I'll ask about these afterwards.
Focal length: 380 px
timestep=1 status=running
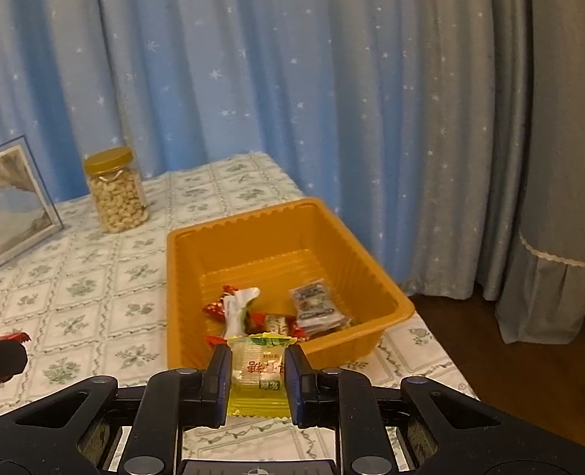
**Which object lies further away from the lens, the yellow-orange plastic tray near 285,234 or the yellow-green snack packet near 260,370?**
yellow-orange plastic tray

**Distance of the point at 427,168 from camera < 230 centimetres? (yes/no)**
Yes

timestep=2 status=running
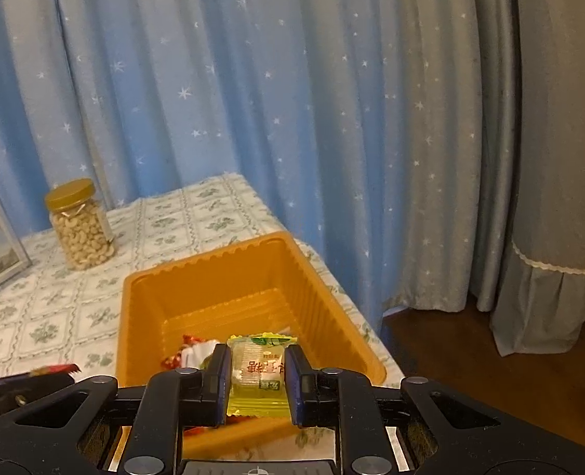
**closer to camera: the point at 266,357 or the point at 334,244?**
point at 266,357

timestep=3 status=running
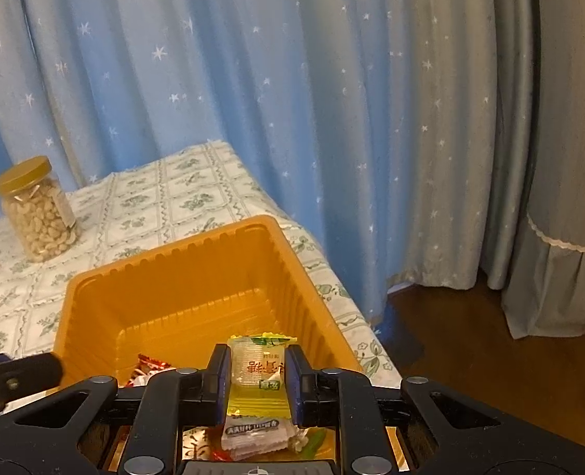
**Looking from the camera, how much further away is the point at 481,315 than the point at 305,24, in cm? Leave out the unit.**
46.6

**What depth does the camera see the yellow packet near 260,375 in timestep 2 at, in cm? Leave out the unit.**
12.2

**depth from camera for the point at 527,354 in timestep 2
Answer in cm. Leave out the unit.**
121.0

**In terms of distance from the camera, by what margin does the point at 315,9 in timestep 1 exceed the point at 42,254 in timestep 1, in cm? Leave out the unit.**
28.5

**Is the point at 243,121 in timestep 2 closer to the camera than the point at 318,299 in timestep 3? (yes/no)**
No

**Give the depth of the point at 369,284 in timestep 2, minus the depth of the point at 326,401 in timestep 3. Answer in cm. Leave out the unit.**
111.7

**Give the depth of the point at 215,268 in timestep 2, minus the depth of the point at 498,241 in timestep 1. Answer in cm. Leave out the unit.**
-84.0

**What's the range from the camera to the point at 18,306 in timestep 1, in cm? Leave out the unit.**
49.5

